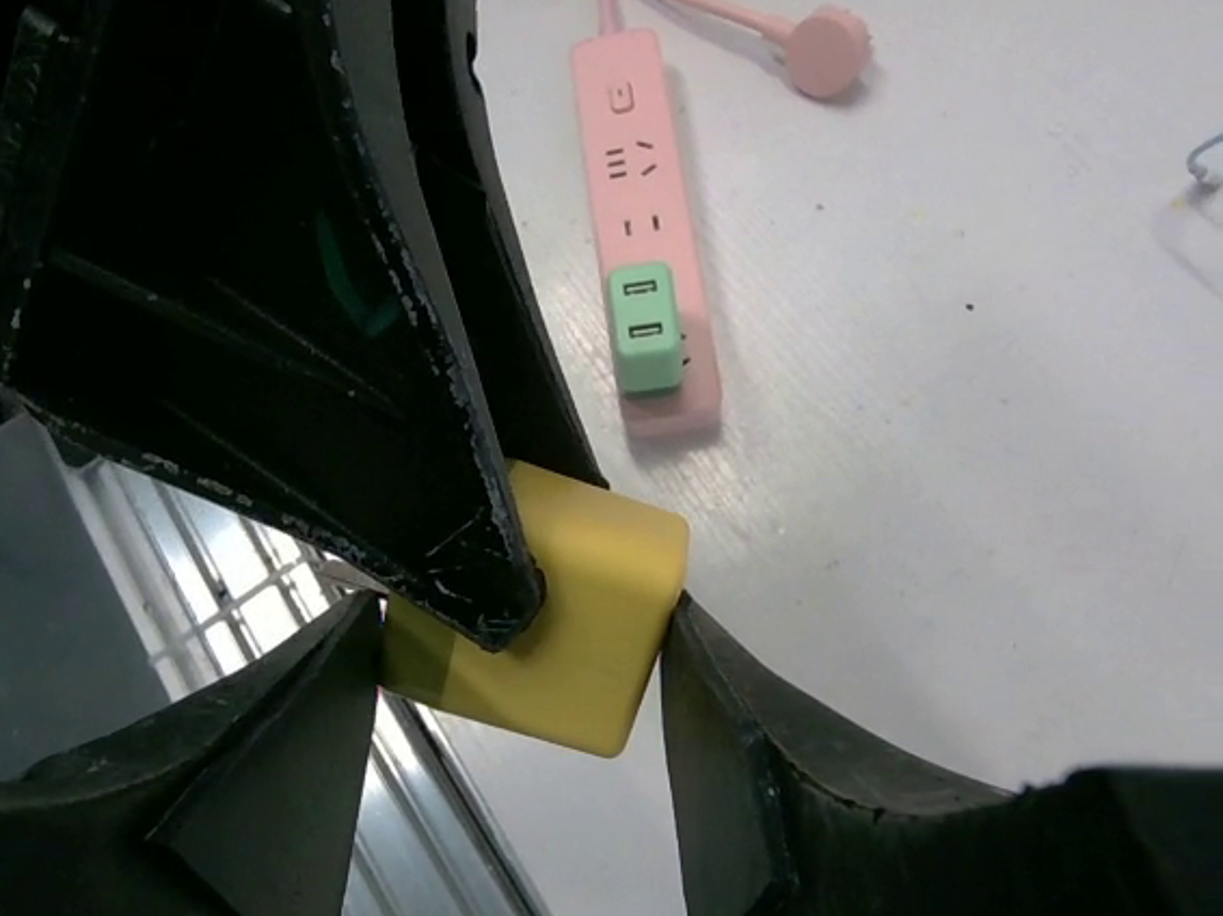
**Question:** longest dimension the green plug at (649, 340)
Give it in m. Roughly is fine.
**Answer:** 0.05

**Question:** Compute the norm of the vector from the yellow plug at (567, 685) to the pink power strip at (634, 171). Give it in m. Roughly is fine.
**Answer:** 0.31

